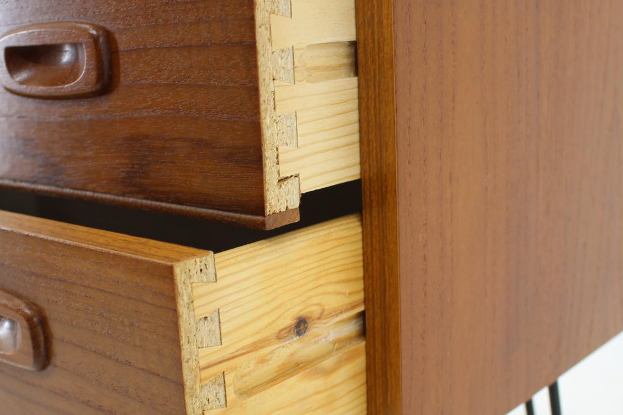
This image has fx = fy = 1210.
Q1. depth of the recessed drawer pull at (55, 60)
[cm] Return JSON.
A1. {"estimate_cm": 80.6}

